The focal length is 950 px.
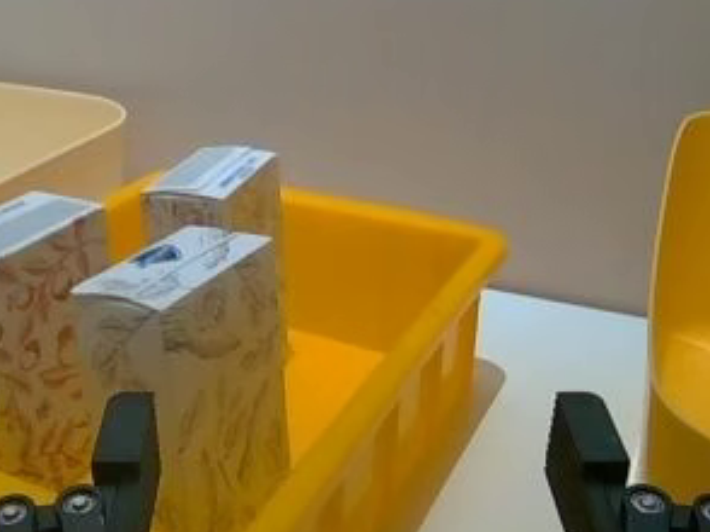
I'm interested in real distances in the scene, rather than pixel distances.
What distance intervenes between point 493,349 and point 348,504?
189 mm

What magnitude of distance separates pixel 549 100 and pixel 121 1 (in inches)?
9.85

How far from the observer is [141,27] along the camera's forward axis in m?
0.54

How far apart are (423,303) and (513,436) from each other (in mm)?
71

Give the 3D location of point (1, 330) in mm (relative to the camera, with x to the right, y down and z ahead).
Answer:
(-113, 20, 298)

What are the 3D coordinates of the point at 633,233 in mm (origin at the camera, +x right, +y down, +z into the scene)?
(142, -17, 495)

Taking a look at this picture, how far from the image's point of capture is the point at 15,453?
0.32 metres

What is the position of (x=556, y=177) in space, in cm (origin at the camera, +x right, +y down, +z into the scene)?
(10.4, -4.6, 49.6)

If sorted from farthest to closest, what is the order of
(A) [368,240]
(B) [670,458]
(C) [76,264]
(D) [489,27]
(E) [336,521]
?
(D) [489,27]
(A) [368,240]
(C) [76,264]
(E) [336,521]
(B) [670,458]

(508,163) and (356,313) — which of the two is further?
(508,163)

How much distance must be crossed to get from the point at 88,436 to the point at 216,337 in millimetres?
90

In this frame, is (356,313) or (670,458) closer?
(670,458)

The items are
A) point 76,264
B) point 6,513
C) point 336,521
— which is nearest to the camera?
point 6,513

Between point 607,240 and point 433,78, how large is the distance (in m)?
0.12

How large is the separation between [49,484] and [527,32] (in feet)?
1.01

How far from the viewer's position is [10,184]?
1.424ft

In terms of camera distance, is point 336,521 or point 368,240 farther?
point 368,240

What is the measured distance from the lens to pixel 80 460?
13.60 inches

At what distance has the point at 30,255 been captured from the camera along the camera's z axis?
0.30 metres

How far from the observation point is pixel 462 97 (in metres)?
0.50

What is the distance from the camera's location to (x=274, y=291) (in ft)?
1.03

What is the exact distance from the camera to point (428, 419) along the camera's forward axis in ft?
1.22

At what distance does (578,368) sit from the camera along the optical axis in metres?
0.45
